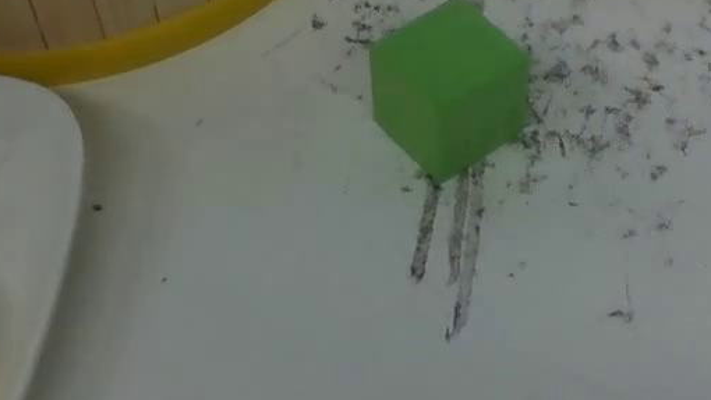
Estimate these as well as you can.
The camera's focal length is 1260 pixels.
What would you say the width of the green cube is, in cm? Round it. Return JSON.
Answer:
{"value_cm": 5}
